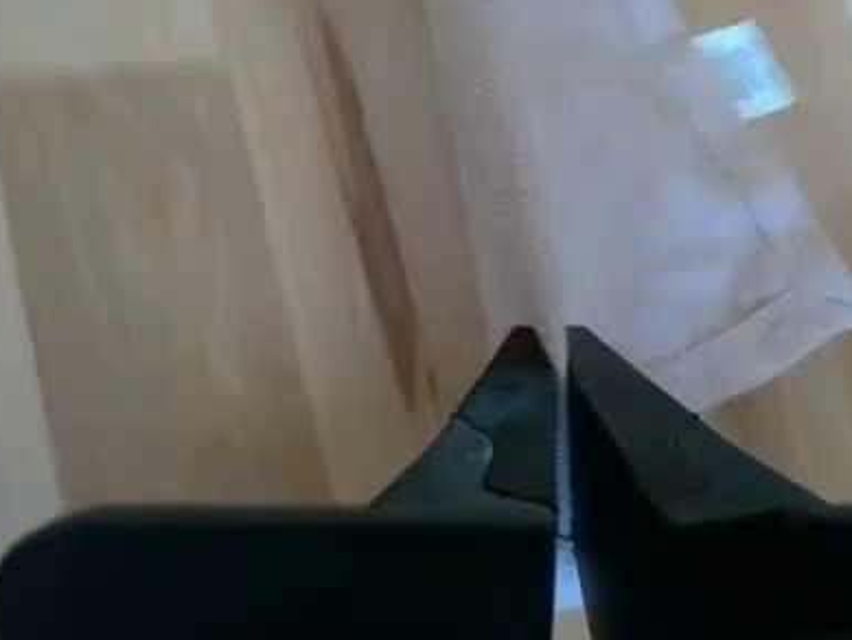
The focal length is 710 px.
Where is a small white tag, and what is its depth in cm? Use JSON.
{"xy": [734, 47], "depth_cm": 19.9}
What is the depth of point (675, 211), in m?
0.18
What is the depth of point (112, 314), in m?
0.13
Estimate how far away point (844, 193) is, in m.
0.20
